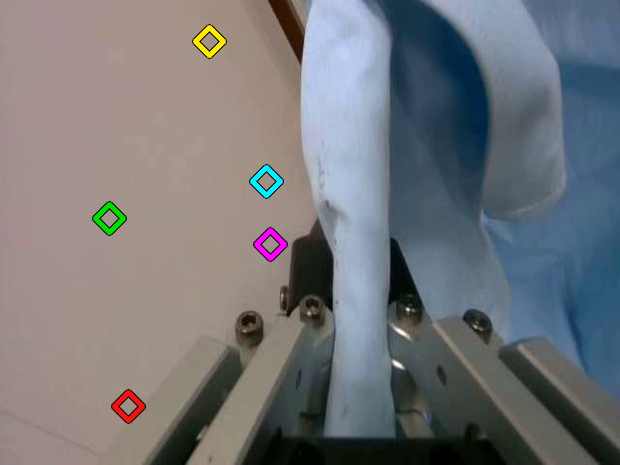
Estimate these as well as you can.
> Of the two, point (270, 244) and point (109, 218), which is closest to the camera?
Point (109, 218)
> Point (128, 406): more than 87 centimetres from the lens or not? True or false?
False
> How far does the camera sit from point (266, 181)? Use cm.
67.9 centimetres
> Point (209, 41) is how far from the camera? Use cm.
63.3 centimetres
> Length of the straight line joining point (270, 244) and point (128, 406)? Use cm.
33.0 centimetres
